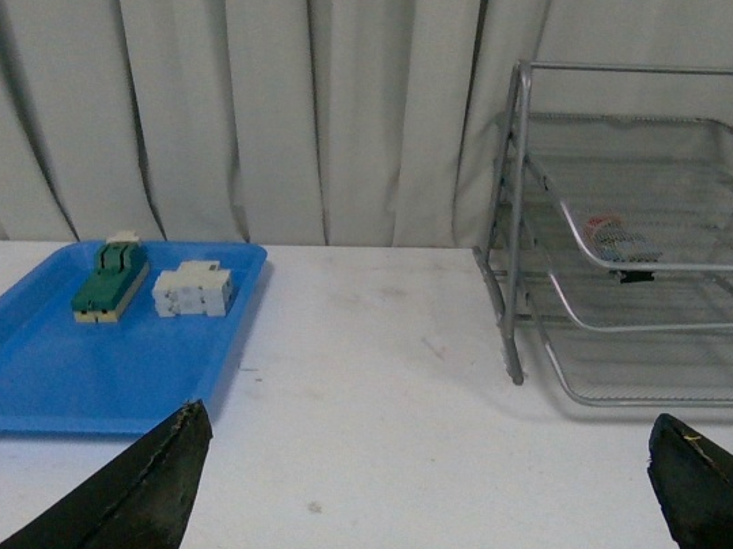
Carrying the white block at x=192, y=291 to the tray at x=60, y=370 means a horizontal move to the left in the frame.
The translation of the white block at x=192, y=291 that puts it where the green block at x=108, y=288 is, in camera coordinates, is 9.4 centimeters to the left, 0.3 centimeters up and 0.5 centimeters forward.
